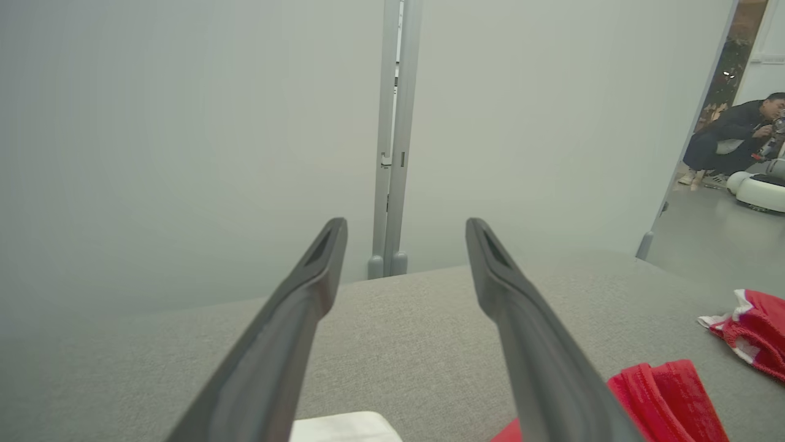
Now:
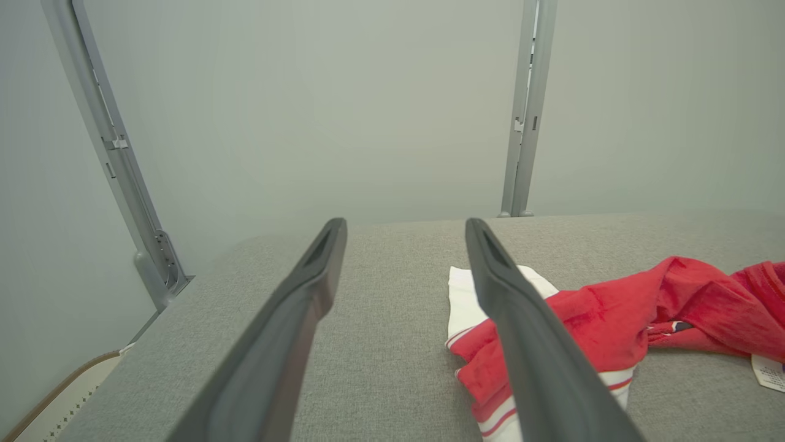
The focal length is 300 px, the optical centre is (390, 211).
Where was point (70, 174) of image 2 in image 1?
out of view
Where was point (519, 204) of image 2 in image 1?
[391, 247]
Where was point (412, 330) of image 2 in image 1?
out of view
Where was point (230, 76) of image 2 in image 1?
out of view
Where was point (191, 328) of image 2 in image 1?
out of view
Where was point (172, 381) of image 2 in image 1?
out of view
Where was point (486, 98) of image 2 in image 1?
[346, 129]
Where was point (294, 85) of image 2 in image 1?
[60, 96]
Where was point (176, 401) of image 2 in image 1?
out of view
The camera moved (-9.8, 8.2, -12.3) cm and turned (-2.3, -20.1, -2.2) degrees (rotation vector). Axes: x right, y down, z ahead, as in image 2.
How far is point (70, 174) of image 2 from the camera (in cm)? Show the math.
Same point in image 1: out of view, so can't triangulate
Depth by eye ≈ 54.8 cm
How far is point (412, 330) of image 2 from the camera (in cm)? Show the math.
Same point in image 1: out of view, so can't triangulate
Depth by eye ≈ 30.3 cm
